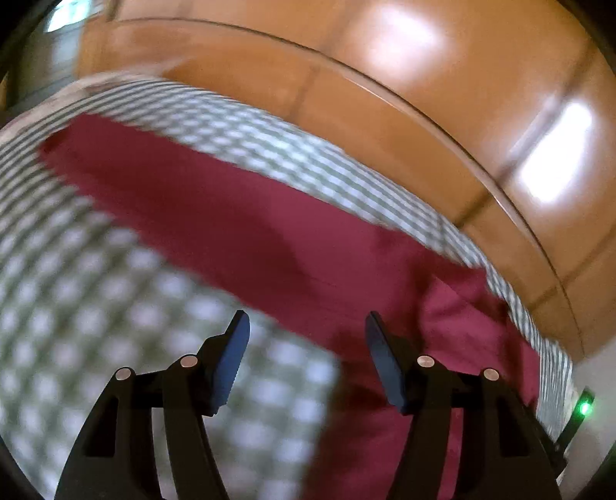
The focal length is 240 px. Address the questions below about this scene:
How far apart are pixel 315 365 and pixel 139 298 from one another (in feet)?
0.406

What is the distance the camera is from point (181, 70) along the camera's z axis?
0.361 m

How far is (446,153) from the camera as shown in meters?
0.345

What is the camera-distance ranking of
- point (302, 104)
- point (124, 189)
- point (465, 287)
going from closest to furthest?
point (124, 189) < point (465, 287) < point (302, 104)

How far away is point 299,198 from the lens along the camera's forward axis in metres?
0.242

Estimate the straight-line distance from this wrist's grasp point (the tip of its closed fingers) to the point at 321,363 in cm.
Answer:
4.6

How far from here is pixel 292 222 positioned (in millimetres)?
219

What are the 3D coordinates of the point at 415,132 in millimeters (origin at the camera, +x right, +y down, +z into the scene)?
(188, -219, 345)

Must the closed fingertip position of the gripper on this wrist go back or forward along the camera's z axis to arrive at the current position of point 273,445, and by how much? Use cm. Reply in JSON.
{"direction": "back", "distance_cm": 2.4}

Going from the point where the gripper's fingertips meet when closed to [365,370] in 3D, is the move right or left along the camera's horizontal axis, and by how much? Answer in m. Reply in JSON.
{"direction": "right", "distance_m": 0.043}

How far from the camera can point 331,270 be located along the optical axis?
0.676ft

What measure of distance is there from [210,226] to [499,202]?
496 millimetres

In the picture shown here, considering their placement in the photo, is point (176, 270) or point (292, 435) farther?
point (176, 270)

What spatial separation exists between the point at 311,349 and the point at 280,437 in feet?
0.215

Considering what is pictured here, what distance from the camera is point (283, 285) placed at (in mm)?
178

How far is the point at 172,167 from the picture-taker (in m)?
0.196

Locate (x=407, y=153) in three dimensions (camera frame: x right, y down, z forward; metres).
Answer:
(0.179, -0.187, 0.375)

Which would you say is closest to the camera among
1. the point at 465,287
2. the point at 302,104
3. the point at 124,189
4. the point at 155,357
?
the point at 155,357

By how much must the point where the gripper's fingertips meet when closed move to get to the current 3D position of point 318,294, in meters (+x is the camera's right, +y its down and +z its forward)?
(0.008, -0.005, 0.056)

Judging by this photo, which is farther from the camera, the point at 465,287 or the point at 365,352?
the point at 465,287

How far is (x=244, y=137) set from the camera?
0.917 feet

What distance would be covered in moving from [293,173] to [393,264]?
157mm

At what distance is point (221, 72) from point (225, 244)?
43.0cm

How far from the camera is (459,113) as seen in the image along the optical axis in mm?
289

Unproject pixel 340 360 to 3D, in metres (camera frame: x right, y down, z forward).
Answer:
(0.023, 0.075, 0.159)

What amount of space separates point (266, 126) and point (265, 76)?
0.149 metres

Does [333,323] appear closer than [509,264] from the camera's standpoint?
Yes
